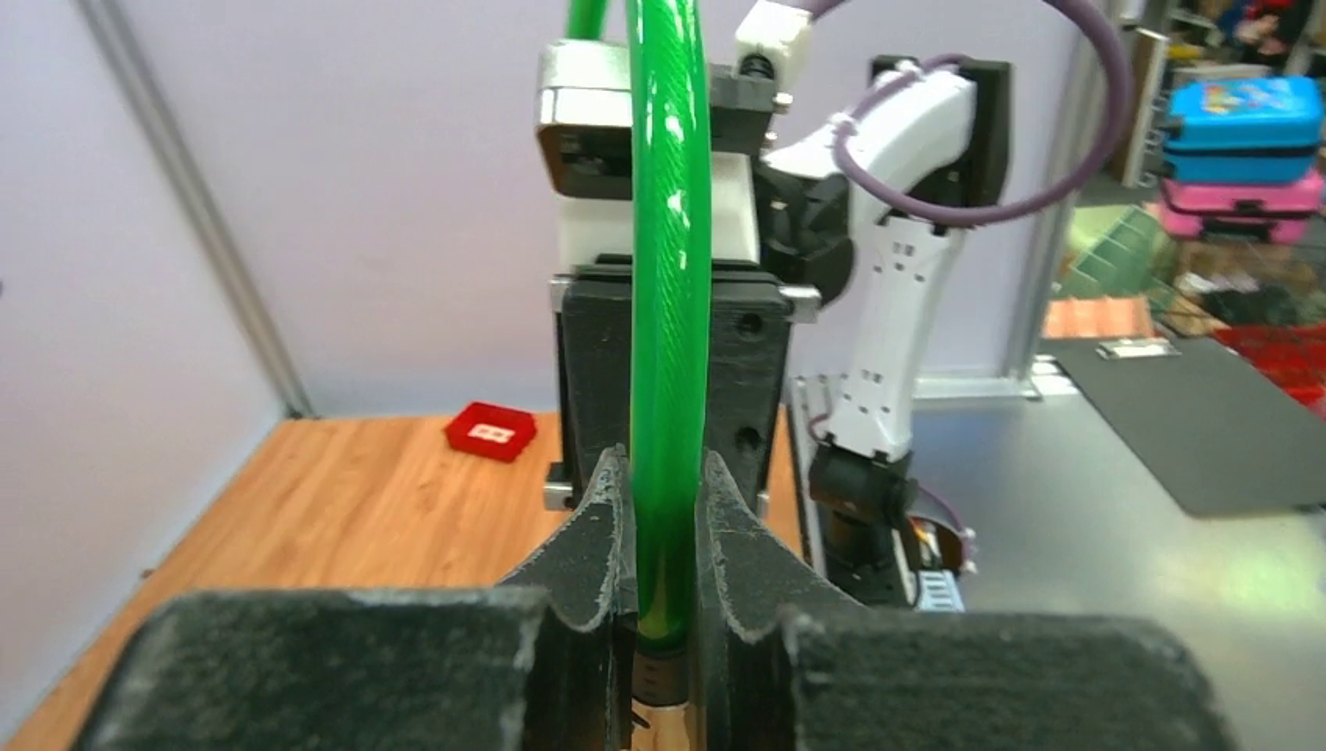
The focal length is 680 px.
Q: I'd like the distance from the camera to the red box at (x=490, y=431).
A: 85.8 centimetres
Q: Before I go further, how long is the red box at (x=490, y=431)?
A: 11.1 centimetres
